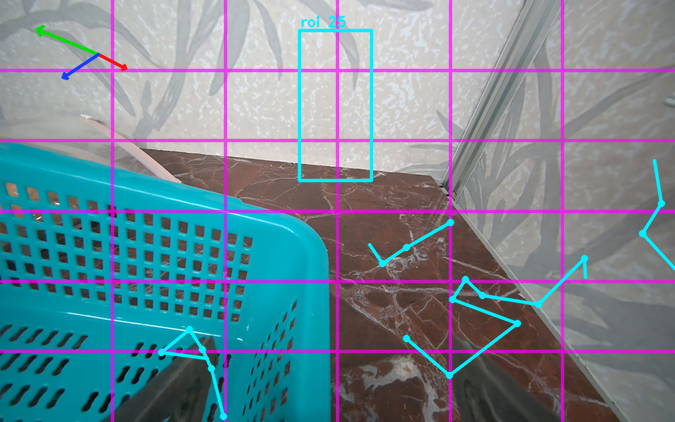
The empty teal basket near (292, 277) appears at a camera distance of 15.2 centimetres.
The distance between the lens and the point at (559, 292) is 30.8 centimetres.
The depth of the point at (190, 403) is 8.0 centimetres.
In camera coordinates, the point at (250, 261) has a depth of 16.6 centimetres.
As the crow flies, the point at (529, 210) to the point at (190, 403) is 44.7 centimetres.
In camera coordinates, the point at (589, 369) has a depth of 26.8 centimetres.
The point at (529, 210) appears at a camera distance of 35.5 centimetres.
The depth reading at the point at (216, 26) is 34.4 centimetres.
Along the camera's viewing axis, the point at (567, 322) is 29.6 centimetres out.
